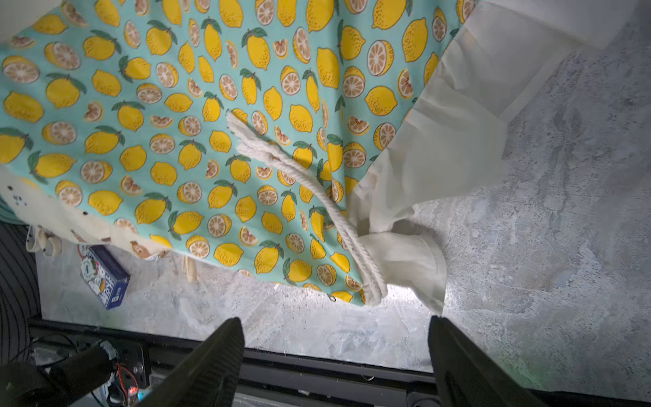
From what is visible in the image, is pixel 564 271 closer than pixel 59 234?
Yes

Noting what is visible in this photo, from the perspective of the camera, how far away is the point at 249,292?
0.31 m

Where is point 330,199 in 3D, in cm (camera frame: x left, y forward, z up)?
(-0.3, 20.3, 0.2)

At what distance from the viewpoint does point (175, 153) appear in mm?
232

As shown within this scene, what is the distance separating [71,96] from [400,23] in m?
0.29

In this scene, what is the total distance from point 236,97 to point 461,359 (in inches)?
9.76

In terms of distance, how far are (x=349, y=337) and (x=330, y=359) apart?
3.9cm

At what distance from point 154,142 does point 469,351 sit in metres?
0.29

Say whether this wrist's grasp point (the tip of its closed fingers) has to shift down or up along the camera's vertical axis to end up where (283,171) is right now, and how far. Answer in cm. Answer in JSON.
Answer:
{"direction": "up", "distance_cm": 7.9}

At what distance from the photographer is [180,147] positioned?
23.5 centimetres

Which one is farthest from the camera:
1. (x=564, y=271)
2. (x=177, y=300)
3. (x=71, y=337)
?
(x=71, y=337)

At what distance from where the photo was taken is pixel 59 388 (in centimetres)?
34.7

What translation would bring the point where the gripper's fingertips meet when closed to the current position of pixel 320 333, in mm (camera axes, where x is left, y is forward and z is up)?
(12, 174, -93)

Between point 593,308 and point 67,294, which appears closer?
point 593,308

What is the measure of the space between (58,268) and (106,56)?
49.3cm

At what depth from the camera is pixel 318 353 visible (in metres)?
0.27

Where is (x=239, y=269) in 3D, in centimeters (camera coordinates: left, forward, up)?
(8.0, 20.9, -5.7)

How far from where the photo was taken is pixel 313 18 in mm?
159

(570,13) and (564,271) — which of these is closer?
(570,13)

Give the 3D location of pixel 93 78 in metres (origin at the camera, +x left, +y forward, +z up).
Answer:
(0.224, 0.219, 0.111)

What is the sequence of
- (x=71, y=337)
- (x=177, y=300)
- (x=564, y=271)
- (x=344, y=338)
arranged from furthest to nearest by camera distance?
(x=71, y=337), (x=177, y=300), (x=344, y=338), (x=564, y=271)

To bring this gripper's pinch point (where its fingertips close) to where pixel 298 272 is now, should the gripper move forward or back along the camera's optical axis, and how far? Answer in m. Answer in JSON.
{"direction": "forward", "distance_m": 0.117}

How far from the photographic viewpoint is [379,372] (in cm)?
24.9

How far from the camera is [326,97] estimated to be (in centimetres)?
17.0

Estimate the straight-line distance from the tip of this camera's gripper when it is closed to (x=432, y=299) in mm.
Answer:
147

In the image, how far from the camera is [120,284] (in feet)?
1.26

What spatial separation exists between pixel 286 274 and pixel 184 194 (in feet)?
0.41
